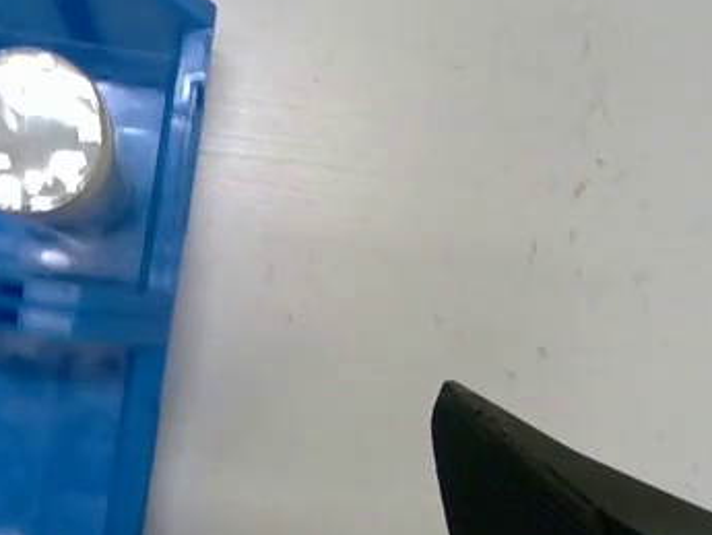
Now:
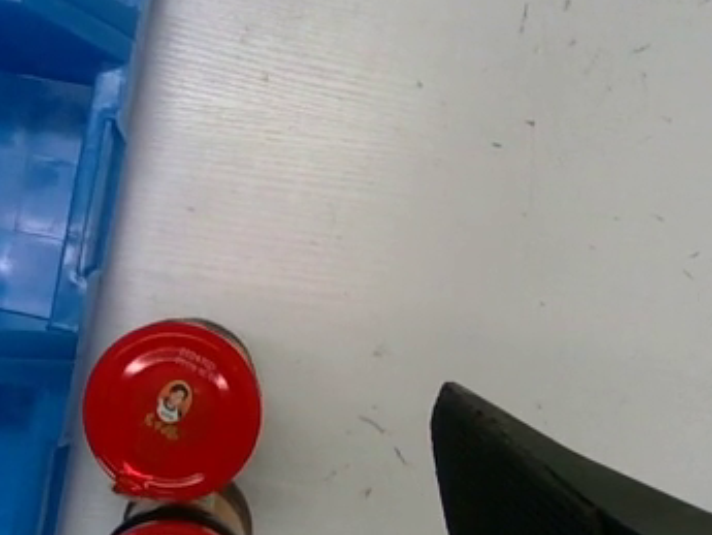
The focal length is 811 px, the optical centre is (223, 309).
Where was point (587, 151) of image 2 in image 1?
[594, 376]
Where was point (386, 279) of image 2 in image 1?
[411, 507]
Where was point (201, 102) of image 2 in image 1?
[228, 344]
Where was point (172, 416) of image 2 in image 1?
out of view
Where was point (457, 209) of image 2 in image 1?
hidden
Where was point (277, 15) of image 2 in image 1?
[299, 256]
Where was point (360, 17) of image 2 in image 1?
[378, 256]
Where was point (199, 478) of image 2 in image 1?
out of view
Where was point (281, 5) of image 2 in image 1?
[302, 246]
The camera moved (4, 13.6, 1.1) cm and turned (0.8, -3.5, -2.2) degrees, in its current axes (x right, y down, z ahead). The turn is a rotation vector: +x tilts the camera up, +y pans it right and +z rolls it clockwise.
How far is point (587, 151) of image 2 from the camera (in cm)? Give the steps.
Match in image 1: (594, 376)
Lens distortion: small
Without the rotation = (594, 376) rotated by (-0.8, 3.5, 2.2) degrees = (653, 405)
Disparity in y = 405 - 151 = 254 px
Pixels from centre = 405 - 309 = 96 px
Depth = (focal length * move down - pixels from centre * move ahead) / disparity = (811 * 13.6 - 96 * 1.1) / 254 = (11029.6 - 105.6) / 254 = 10924 / 254 = 43.0 cm
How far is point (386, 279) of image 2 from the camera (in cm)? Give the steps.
Match in image 1: (411, 507)
Lens distortion: small
Without the rotation = (411, 507) rotated by (-0.8, 3.5, 2.2) degrees = (457, 531)
Disparity in y = 531 - 279 = 252 px
Pixels from centre = 531 - 309 = 222 px
Depth = (focal length * move down - pixels from centre * move ahead) / disparity = (811 * 13.6 - 222 * 1.1) / 252 = (11029.6 - 244.2) / 252 = 10785.4 / 252 = 42.8 cm
